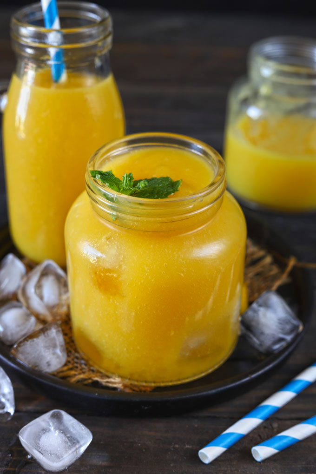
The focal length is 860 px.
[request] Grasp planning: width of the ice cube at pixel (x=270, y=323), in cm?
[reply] Approx. 2.6 centimeters.
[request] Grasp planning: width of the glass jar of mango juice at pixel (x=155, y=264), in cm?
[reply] Approx. 7.0 centimeters.
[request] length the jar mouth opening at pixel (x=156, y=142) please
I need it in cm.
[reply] Approx. 5.6 centimeters.
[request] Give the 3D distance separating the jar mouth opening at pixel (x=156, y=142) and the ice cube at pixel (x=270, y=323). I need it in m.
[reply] Approx. 0.092 meters.
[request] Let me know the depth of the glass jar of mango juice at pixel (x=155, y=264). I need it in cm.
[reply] Approx. 32.5 centimeters.
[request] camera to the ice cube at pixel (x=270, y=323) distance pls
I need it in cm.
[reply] Approx. 37.1 centimeters.
